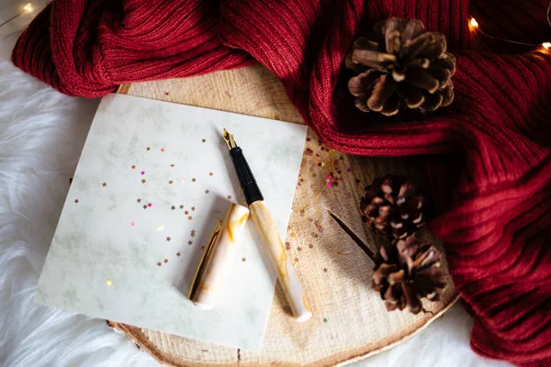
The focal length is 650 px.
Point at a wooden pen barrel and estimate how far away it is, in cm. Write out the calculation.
Pixel: (280, 261)
Opposite edges: (255, 201), (306, 319)
Size in pixels = sqrt((306 - 255)**2 + (319 - 201)**2) = 129 px
Real size ~ 7.8 cm
Distance = focal length * real size / size in pixels = 650 * 7.8 / 129 = 39.3 cm
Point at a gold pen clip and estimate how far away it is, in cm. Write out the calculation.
Pixel: (204, 261)
Opposite edges: (190, 299), (219, 220)
Size in pixels = sqrt((219 - 190)**2 + (299 - 220)**2) = 84 px
Real size ~ 5.1 cm
Distance = focal length * real size / size in pixels = 650 * 5.1 / 84 = 39.5 cm
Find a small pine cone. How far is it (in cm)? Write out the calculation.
Pixel: (400, 68)
Opposite edges: (346, 66), (455, 69)
Size in pixels = sqrt((455 - 346)**2 + (69 - 66)**2) = 109 px
Real size ~ 6.1 cm
Distance = focal length * real size / size in pixels = 650 * 6.1 / 109 = 36.4 cm
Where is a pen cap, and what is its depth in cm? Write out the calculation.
Pixel: (218, 257)
Opposite edges: (197, 305), (239, 205)
Size in pixels = sqrt((239 - 197)**2 + (305 - 205)**2) = 108 px
Real size ~ 6.5 cm
Distance = focal length * real size / size in pixels = 650 * 6.5 / 108 = 39.1 cm
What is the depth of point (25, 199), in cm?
43.1
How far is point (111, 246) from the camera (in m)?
0.401
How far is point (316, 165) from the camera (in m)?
0.413
